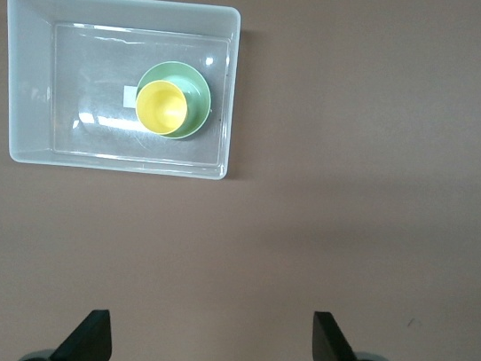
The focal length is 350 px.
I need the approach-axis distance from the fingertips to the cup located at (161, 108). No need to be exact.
approx. 37 centimeters
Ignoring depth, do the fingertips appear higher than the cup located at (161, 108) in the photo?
no
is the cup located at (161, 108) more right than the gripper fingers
no
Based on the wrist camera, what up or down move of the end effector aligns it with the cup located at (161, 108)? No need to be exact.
17 centimeters up
